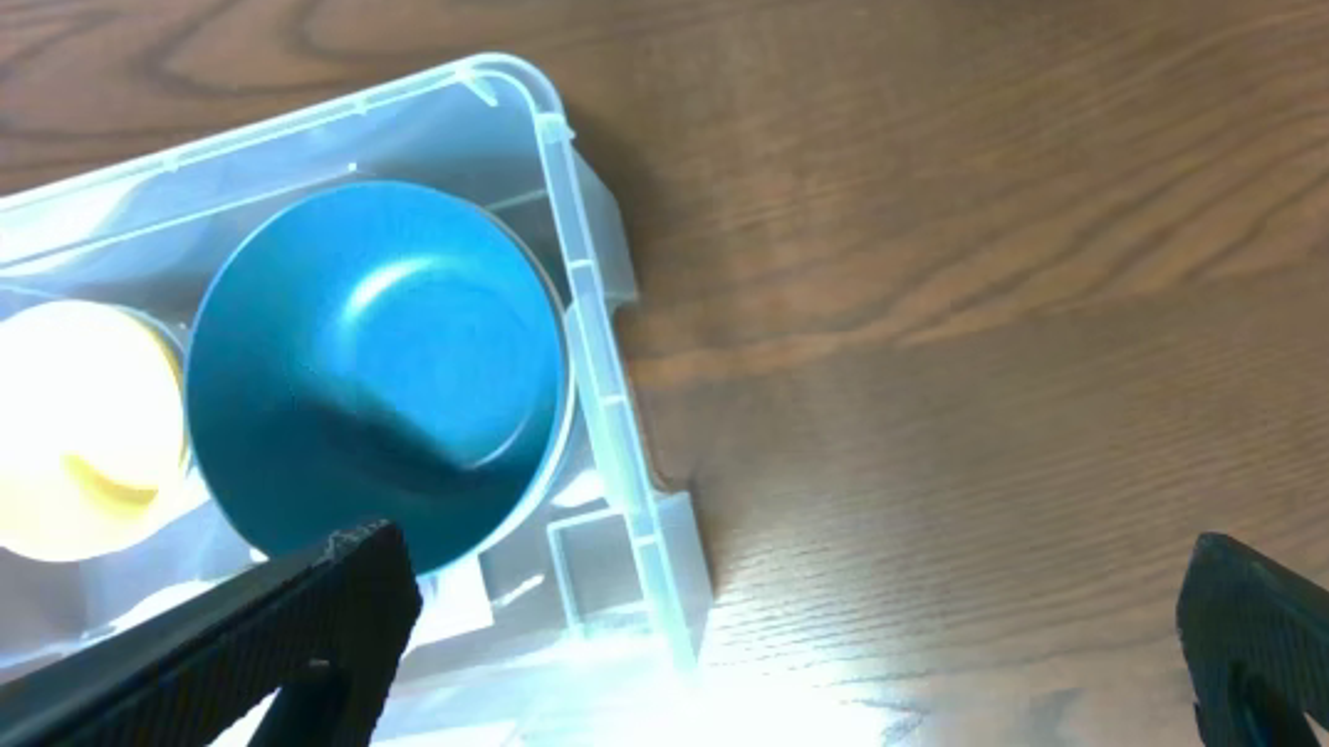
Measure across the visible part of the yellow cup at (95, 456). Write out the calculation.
True size ≈ 11.7 cm
Opposite edges: (95, 305), (95, 555)
Size in the image = 555 - 305 = 250 px
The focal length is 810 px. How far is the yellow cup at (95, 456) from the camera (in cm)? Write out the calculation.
Depth = focal length * true size / size in the image = 810 * 11.7 / 250 = 37.9 cm
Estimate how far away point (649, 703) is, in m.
0.41
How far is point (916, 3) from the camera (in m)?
0.42
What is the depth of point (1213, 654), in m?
0.09
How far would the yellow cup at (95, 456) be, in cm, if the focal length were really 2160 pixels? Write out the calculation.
Depth = focal length * true size / size in the image = 2160 * 11.7 / 250 = 101.1 cm
